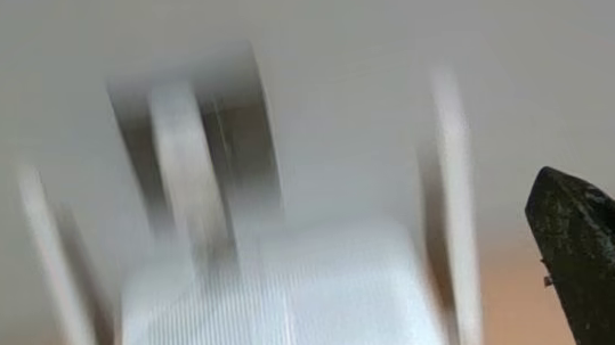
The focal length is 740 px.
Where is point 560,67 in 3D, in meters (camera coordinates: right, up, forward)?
(0.151, 0.063, 0.486)

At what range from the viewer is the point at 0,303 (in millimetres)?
506

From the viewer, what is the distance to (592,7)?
0.462 meters

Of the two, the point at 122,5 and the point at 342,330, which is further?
the point at 342,330

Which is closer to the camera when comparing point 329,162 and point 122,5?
point 122,5

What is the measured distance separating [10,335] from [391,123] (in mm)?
320

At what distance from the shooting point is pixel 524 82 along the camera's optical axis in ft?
1.595

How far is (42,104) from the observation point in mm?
422

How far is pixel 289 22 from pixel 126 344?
257 millimetres

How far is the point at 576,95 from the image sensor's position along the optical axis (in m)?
0.501

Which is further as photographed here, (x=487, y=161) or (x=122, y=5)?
(x=487, y=161)

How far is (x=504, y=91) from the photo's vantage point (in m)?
0.488

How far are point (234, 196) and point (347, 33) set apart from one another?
0.431ft

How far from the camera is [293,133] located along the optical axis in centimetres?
47.4

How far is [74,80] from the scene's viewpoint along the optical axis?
41.8 cm

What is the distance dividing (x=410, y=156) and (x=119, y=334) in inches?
9.55

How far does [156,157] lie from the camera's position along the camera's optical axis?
437mm

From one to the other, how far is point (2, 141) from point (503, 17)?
1.003 feet

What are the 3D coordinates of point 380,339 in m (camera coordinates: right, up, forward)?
(0.045, -0.110, 0.489)

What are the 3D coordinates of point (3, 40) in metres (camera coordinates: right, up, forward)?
(-0.170, 0.074, 0.394)

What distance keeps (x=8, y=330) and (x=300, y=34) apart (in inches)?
12.22
